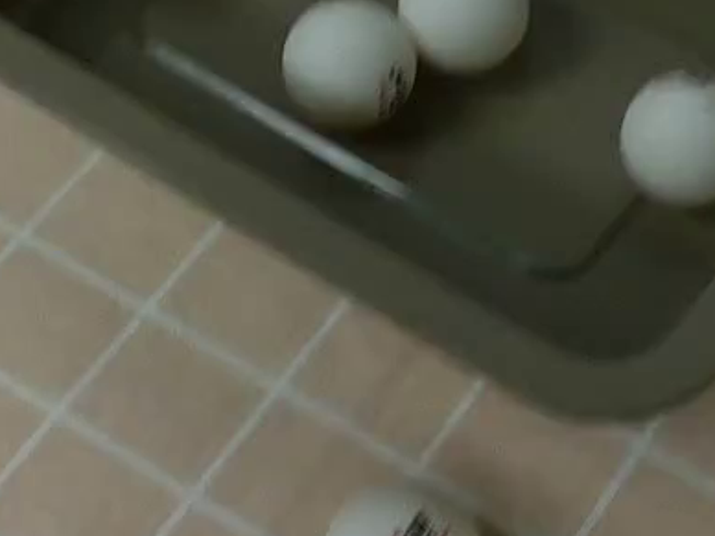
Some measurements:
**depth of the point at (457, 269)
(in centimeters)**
49 centimeters.

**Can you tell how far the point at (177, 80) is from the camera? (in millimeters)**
533 millimeters.

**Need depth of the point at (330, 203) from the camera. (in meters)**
0.50 meters.

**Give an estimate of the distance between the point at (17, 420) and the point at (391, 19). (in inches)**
6 inches.

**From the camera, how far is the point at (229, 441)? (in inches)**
18 inches.

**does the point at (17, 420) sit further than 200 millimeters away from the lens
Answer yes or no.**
Yes.

